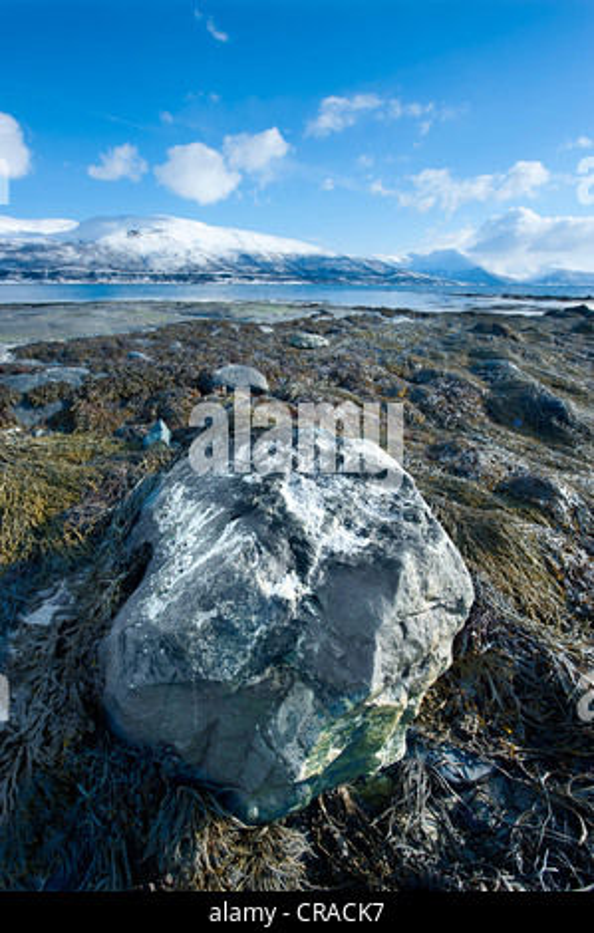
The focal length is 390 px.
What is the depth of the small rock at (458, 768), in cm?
184.9
